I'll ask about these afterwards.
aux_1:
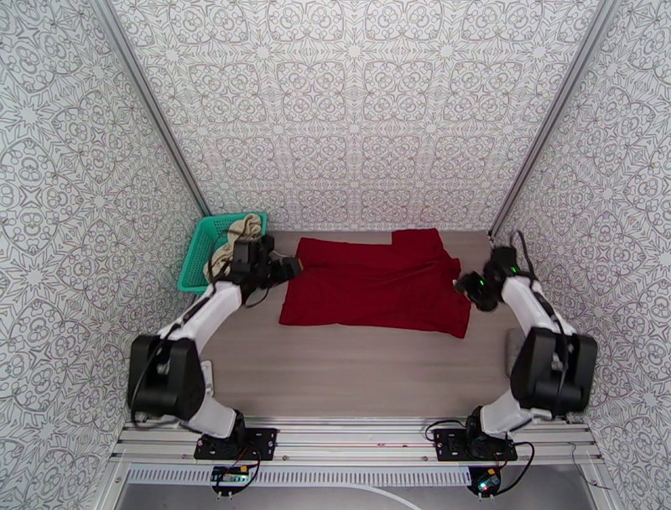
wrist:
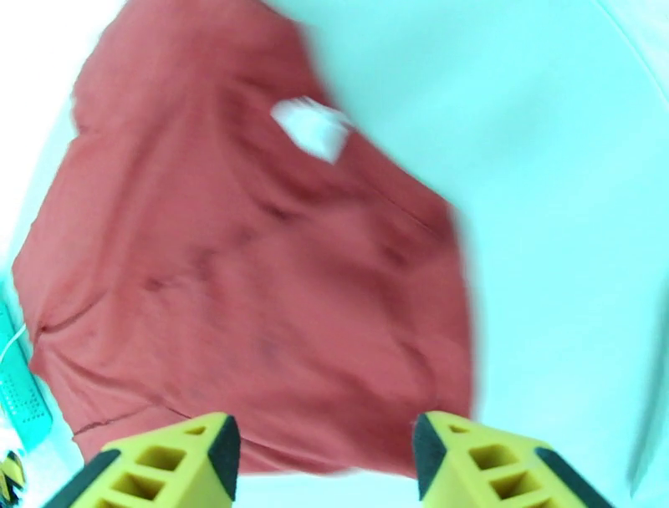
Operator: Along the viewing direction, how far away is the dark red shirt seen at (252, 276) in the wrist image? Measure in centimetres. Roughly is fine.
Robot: The dark red shirt seen at (252, 276) in the wrist image appears at a camera distance of 21 cm.
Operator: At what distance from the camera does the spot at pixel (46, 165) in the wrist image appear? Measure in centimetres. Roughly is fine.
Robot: From where the picture was taken, the spot at pixel (46, 165) in the wrist image is about 31 cm away.
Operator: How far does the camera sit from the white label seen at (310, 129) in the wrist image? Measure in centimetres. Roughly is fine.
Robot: The camera sees the white label seen at (310, 129) in the wrist image at a depth of 18 cm.
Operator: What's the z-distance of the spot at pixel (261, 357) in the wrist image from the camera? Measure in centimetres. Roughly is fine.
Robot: The camera sees the spot at pixel (261, 357) in the wrist image at a depth of 21 cm.
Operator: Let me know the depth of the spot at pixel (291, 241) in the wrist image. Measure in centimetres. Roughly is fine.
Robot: The range from the camera to the spot at pixel (291, 241) in the wrist image is 20 cm.
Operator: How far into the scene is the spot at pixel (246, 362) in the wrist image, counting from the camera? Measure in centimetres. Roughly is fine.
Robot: Looking through the camera, the spot at pixel (246, 362) in the wrist image is about 22 cm away.
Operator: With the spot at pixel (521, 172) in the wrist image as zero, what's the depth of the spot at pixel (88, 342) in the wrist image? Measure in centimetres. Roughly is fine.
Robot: How much farther the spot at pixel (88, 342) in the wrist image is than the spot at pixel (521, 172) in the wrist image from the camera: 16 cm.
